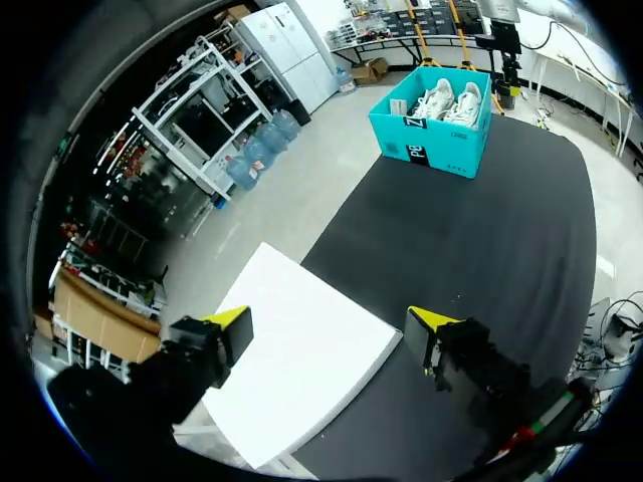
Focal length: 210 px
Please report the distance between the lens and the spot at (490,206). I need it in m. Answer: Roughly 0.377 m
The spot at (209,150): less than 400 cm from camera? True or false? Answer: True
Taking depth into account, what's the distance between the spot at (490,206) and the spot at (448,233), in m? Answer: Roughly 0.135 m
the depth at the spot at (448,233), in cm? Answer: Roughly 40.2 cm
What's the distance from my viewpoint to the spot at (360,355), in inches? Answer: Roughly 9.4 in
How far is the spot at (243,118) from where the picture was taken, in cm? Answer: Roughly 230.6 cm
